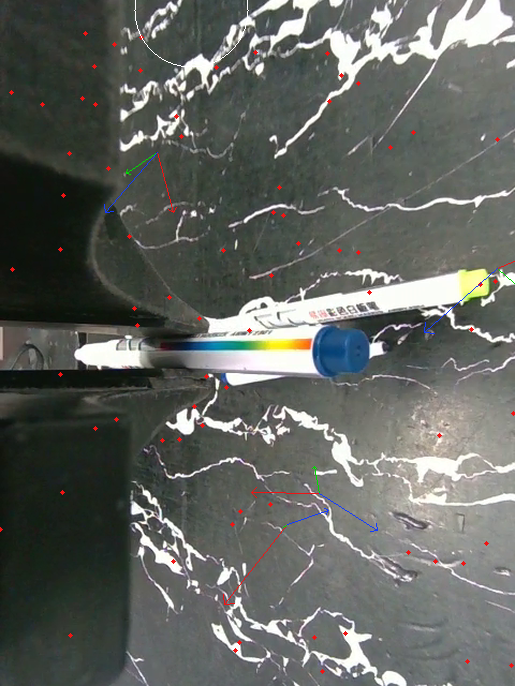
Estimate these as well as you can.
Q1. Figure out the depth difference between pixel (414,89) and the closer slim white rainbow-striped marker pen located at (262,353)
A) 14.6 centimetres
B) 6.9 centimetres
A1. B

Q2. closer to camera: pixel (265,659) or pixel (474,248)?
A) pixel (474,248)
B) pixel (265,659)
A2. A

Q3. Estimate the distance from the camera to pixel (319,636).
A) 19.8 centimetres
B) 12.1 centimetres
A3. A

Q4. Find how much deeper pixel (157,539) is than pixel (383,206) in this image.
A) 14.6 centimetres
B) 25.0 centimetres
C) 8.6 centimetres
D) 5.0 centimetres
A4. C

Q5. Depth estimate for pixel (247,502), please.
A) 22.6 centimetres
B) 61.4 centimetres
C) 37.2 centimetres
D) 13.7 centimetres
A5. A

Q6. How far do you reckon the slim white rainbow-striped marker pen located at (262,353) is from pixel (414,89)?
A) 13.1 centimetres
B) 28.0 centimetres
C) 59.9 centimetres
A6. A

